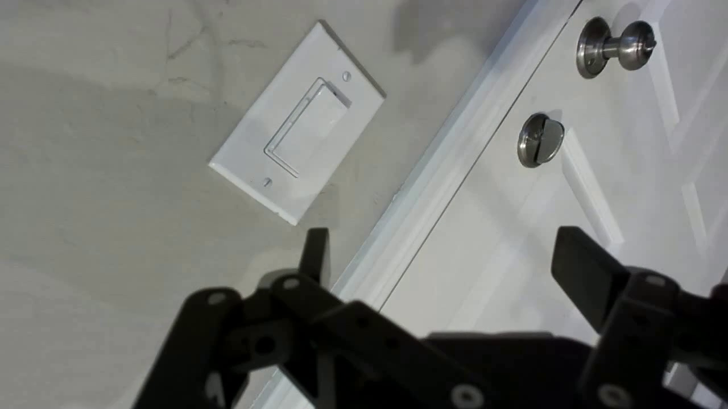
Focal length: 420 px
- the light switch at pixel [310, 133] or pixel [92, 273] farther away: the light switch at pixel [310, 133]
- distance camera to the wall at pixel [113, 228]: 246 mm
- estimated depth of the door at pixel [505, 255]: 503 mm
